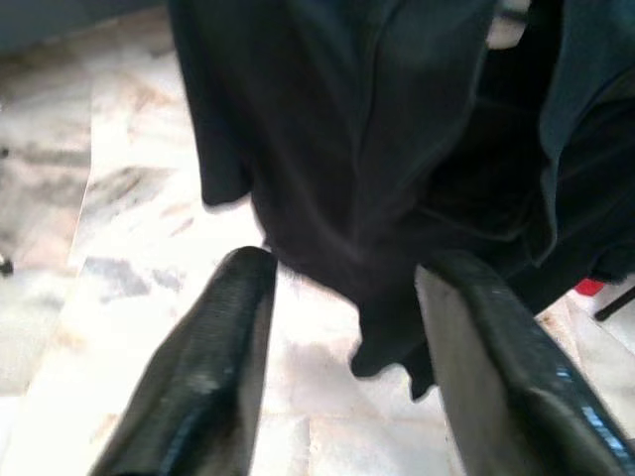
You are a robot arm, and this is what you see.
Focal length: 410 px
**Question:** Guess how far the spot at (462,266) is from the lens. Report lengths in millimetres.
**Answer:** approx. 82 millimetres

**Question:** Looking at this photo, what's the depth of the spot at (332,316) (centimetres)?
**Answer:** approx. 92.9 centimetres

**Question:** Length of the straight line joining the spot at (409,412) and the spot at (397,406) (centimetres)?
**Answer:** approx. 2.6 centimetres

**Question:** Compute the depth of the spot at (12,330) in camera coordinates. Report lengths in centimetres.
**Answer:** approx. 87.3 centimetres

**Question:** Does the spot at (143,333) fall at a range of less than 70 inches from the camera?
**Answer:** yes

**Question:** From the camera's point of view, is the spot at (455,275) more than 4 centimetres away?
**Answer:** yes

